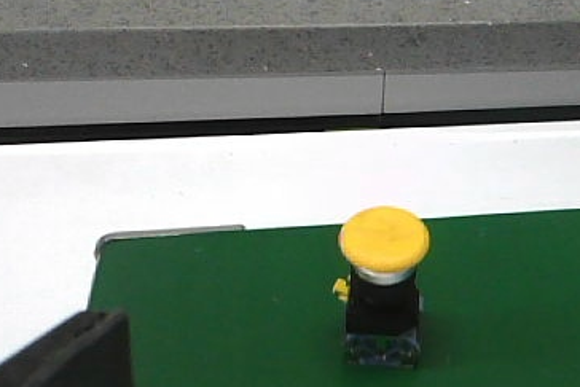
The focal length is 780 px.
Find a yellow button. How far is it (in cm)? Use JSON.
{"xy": [383, 239], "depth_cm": 32.6}
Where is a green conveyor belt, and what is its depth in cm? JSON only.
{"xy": [536, 295], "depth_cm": 40.4}
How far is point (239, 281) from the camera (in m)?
0.41
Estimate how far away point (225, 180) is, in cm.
57.0
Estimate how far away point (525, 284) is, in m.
0.41
